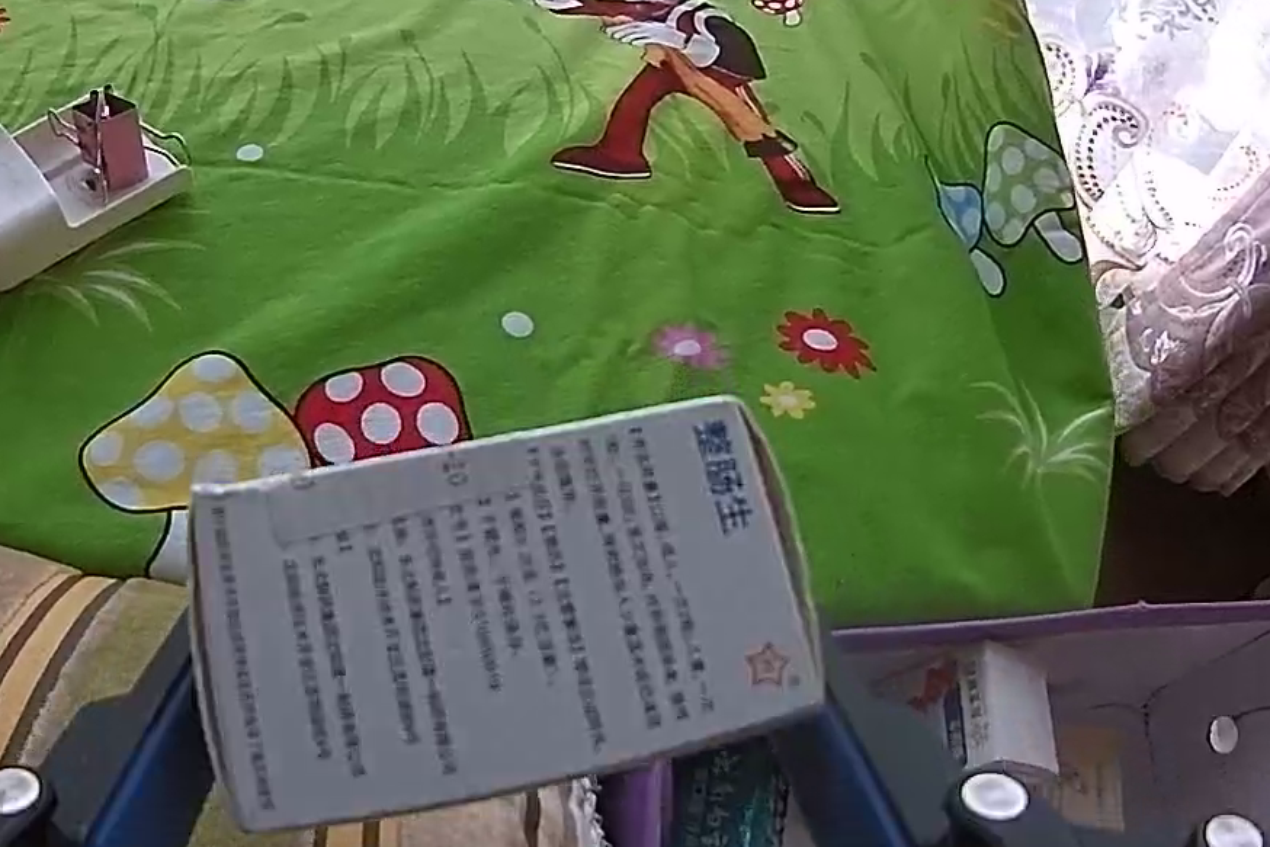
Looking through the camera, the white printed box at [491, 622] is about 3.6 in away.
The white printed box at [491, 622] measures 1.5 in across.
